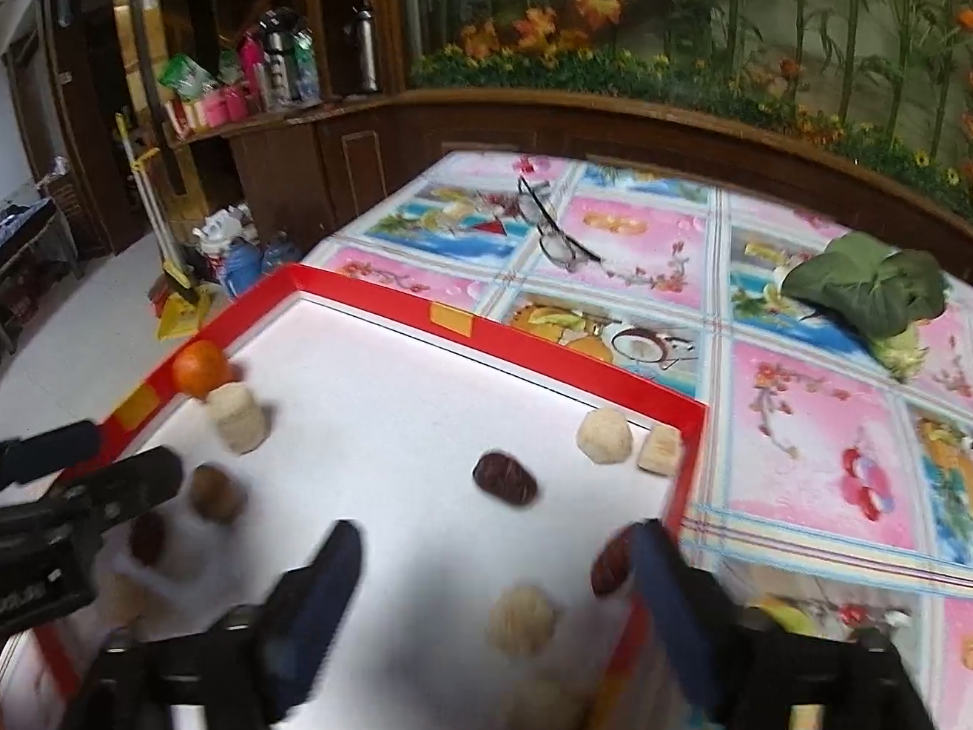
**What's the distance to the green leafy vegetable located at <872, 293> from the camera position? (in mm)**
The depth of the green leafy vegetable located at <872, 293> is 219 mm.

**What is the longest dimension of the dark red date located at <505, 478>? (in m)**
In real life, the dark red date located at <505, 478> is about 0.03 m long.

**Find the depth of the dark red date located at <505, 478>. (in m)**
Looking through the camera, the dark red date located at <505, 478> is about 0.17 m away.

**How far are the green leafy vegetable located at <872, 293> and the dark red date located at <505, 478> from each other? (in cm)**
distance from the green leafy vegetable located at <872, 293> to the dark red date located at <505, 478> is roughly 27 cm

